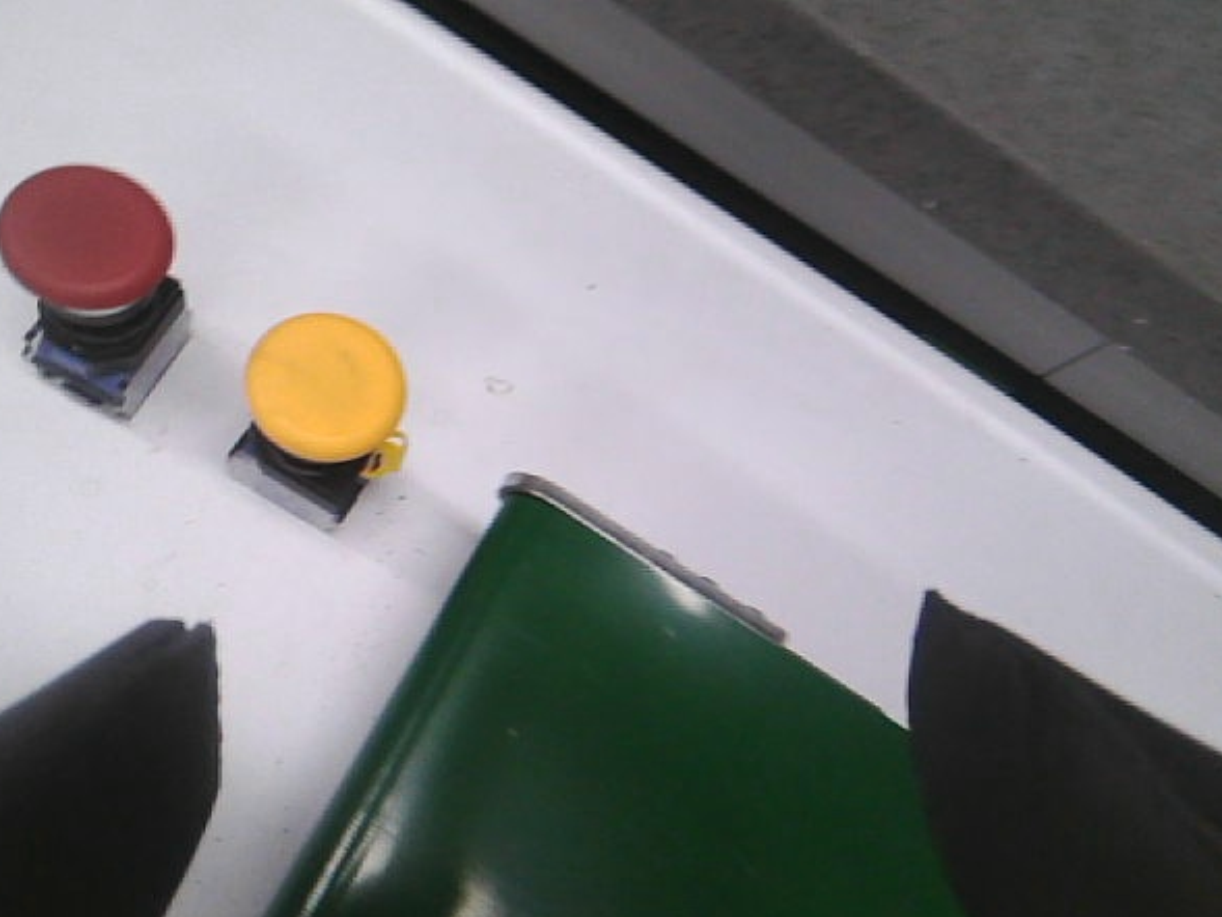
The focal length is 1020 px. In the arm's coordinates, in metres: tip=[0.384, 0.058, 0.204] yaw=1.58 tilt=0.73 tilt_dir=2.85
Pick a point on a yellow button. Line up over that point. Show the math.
Yellow button: pixel (324, 376)
Where the gripper would land: (404, 773)
Gap right in the picture ≈ -0.027 m
Gap up in the picture ≈ 0.089 m
Picture right, in the arm's axes = (cos(yaw), sin(yaw)) = (cos(1.58), sin(1.58)) = (-0.009, 1.000)
Picture up, in the arm's axes = (-sin(yaw), cos(yaw)) = (-1.000, -0.009)
Move = gap right * picture right + gap up * picture up = -0.027 * (-0.009, 1.000) + 0.089 * (-1.000, -0.009) = (-0.089, -0.028) m
New position = tip + move = (0.384, 0.058) + (-0.089, -0.028) = (0.295, 0.030) m
Length of the move = sqrt((-0.089)^2 + (-0.028)^2) = 0.093 m
Lined up before the move (within 0.02 m)? 0.093 >= 0.02, so no
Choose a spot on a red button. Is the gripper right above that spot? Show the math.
Red button: pixel (84, 235)
Where the gripper would land: (404, 773)
Gap right in the picture ≈ -0.084 m
Gap up in the picture ≈ 0.116 m
Picture right, in the arm's axes = (cos(yaw), sin(yaw)) = (cos(1.58), sin(1.58)) = (-0.009, 1.000)
Picture up, in the arm's axes = (-sin(yaw), cos(yaw)) = (-1.000, -0.009)
Move = gap right * picture right + gap up * picture up = -0.084 * (-0.009, 1.000) + 0.116 * (-1.000, -0.009) = (-0.115, -0.085) m
New position = tip + move = (0.384, 0.058) + (-0.115, -0.085) = (0.269, -0.027) m
Length of the move = sqrt((-0.115)^2 + (-0.085)^2) = 0.143 m
Lined up (within 0.02 m)? 0.143 >= 0.02, so no
